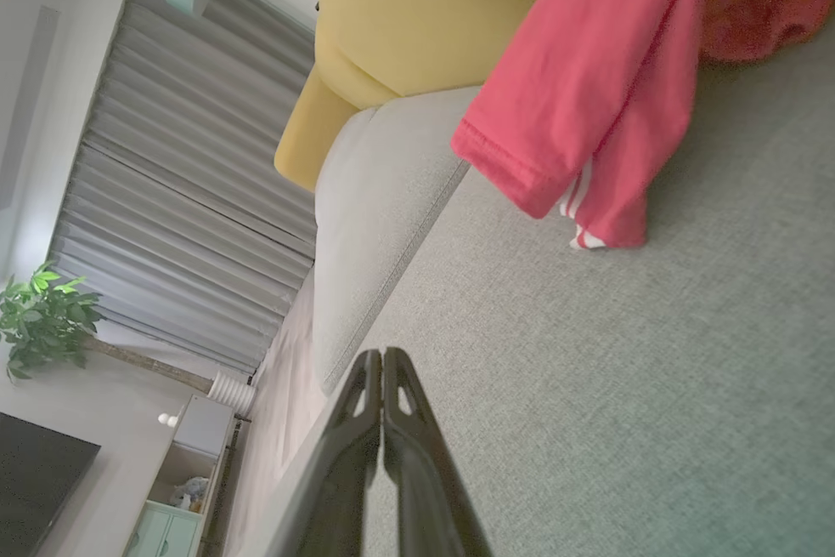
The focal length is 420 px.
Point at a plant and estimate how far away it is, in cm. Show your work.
Location: (47, 315)
Endpoints: (34, 272), (51, 361)
Size in pixels = √((51 - 34)² + (361 - 272)²) = 91 px
True size ≈ 64.9 cm
Distance = focal length · true size / size in pixels = 420 · 64.9 / 91 = 299.5 cm
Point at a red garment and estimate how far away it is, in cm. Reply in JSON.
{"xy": [572, 127], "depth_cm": 16.9}
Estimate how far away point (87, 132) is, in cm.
316.3
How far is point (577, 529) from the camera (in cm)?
14.8
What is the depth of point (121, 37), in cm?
293.8
